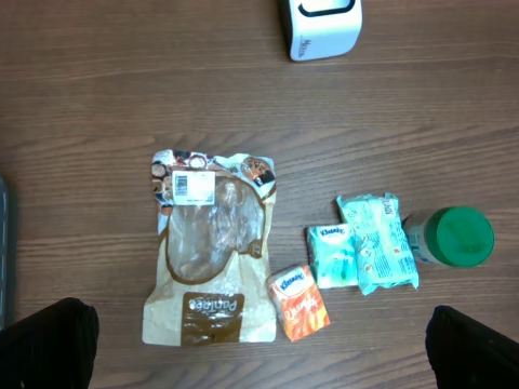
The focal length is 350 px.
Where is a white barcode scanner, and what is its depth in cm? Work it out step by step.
Location: (322, 22)
Opposite edges: (283, 30), (359, 30)
Size in pixels = 359 - 283 = 76 px
Actual size: about 9.4 cm
Distance from the camera = focal length * actual size / size in pixels = 350 * 9.4 / 76 = 43.3 cm
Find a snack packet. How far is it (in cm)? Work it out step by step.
Location: (294, 292)
Opposite edges: (285, 270), (310, 333)
Size in pixels = sqrt((310 - 285)^2 + (333 - 270)^2) = 68 px
Actual size: about 7.7 cm
Distance from the camera = focal length * actual size / size in pixels = 350 * 7.7 / 68 = 39.6 cm
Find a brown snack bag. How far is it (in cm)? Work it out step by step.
Location: (208, 306)
Opposite edges: (209, 156), (209, 343)
Size in pixels = 343 - 156 = 187 px
Actual size: about 21.9 cm
Distance from the camera = focal length * actual size / size in pixels = 350 * 21.9 / 187 = 41.0 cm
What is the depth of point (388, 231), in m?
0.432
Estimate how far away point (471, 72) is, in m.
0.496
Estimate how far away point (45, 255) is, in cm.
41.8
